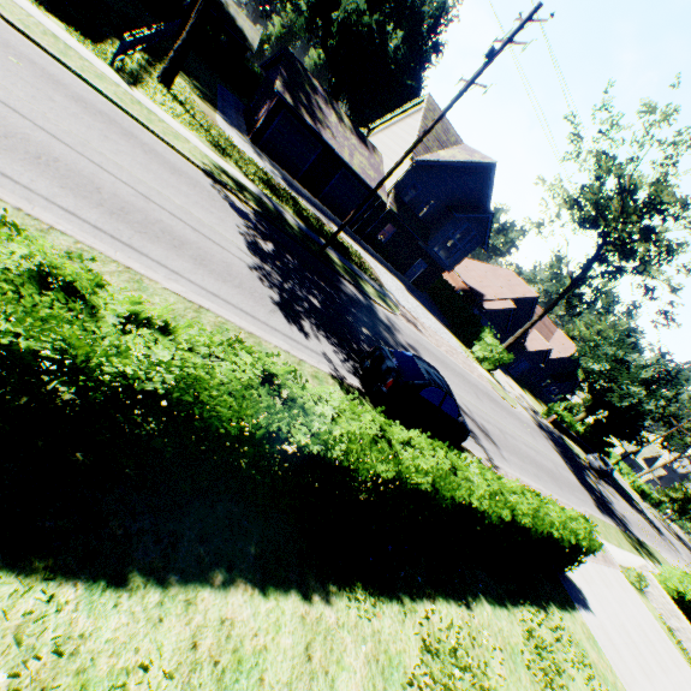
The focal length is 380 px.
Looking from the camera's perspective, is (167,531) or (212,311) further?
(212,311)

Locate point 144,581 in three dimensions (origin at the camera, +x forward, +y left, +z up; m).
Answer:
(3.85, 2.07, -2.43)

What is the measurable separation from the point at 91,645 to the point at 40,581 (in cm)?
73

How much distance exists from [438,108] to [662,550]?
148ft

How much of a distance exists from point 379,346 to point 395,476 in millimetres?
5894

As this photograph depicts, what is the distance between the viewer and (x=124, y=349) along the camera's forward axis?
3374 millimetres

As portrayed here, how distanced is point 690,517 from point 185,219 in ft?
292

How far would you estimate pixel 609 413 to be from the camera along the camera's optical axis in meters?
43.7

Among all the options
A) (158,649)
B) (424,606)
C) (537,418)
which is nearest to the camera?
(158,649)

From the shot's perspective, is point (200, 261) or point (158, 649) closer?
point (158, 649)

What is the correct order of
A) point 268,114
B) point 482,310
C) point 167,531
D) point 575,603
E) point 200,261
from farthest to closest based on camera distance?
1. point 482,310
2. point 268,114
3. point 575,603
4. point 200,261
5. point 167,531

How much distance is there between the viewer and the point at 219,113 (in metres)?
25.1

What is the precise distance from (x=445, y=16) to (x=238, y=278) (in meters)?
71.8

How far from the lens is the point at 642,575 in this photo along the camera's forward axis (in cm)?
1855

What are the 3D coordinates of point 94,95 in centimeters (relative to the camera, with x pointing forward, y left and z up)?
(1199, 769, 763)

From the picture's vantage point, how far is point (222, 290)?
933cm

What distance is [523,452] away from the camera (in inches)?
837

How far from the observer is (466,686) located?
6034mm

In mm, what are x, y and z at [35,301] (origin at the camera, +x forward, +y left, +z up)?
(3201, 2592, 369)

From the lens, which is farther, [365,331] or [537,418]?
[537,418]

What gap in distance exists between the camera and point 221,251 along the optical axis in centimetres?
1079

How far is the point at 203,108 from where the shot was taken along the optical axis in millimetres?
22561

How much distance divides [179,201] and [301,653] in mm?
11064
